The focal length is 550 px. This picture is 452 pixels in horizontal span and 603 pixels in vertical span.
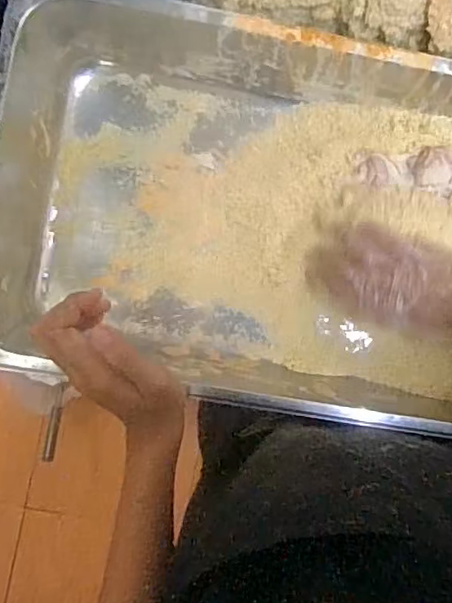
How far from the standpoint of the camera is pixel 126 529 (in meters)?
0.457

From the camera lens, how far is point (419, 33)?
0.490m

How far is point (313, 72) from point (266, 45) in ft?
0.180

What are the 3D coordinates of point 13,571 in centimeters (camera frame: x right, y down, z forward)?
(-53.5, 68.6, 146.1)

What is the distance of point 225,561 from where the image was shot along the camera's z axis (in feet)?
1.534

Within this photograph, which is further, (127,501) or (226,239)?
(226,239)

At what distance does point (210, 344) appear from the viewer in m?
0.566

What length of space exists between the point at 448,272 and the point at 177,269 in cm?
26.6

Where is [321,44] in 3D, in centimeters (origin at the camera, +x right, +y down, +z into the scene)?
(8.2, -22.1, 46.3)

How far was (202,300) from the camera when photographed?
57.1 cm

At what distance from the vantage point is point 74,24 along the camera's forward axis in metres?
0.501

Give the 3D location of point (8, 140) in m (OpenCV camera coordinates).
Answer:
(-0.184, -0.138, 0.488)

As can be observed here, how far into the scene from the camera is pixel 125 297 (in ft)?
1.875

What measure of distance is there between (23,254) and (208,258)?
0.175 m

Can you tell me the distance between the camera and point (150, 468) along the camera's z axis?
0.465m

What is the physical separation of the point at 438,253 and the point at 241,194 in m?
0.206

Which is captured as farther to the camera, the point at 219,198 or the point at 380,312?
the point at 219,198

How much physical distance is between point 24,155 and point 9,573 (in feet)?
4.356

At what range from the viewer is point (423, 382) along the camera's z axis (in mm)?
545

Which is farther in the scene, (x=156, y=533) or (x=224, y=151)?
(x=224, y=151)

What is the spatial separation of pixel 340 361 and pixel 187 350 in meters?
0.158
